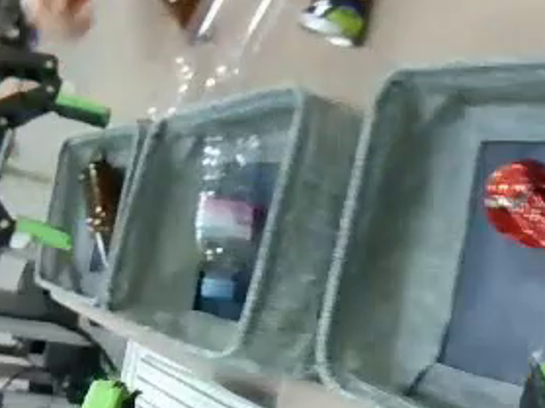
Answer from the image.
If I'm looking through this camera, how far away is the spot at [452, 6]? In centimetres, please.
approx. 54.9 centimetres
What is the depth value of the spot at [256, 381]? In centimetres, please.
approx. 65.1 centimetres
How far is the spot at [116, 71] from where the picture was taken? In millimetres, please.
approx. 1109 millimetres
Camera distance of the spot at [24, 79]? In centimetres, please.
approx. 50.1 centimetres
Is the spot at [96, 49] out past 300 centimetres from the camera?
no
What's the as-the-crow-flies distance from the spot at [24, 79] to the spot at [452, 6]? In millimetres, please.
approx. 341 millimetres
